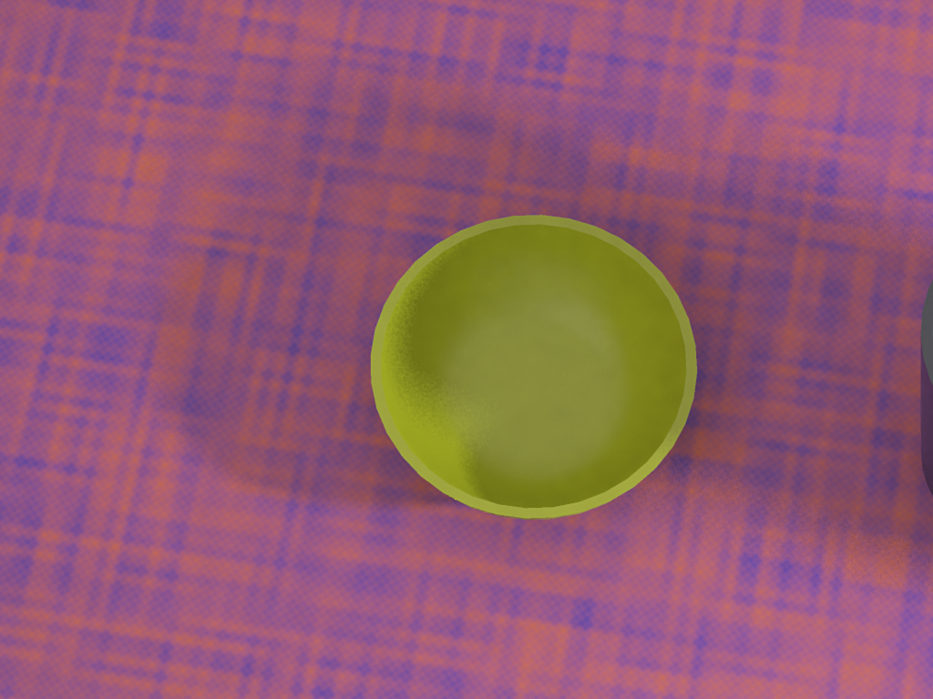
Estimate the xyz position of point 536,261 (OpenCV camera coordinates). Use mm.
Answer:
(20, -26, 925)

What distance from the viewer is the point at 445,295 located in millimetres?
922

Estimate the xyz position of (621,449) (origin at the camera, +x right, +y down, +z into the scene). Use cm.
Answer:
(4.5, 2.9, 91.1)

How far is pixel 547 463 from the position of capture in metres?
0.915

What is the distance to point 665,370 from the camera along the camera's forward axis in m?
0.911

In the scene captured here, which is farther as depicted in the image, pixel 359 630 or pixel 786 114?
pixel 786 114

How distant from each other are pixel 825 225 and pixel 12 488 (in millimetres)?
254

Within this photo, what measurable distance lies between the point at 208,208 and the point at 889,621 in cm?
23.8

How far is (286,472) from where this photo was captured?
3.015ft

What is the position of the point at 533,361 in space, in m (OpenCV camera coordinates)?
(0.020, 0.004, 0.927)

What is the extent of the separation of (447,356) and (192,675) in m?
0.120

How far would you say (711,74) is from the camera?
966 mm

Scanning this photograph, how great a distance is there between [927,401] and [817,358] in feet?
0.279

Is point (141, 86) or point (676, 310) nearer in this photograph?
point (676, 310)

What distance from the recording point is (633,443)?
0.909 meters

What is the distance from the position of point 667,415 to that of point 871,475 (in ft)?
0.212

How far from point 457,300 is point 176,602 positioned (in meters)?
0.121

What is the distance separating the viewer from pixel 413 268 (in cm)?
90.9

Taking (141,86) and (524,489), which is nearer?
(524,489)

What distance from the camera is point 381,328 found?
90.2 centimetres

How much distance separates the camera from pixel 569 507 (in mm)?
882
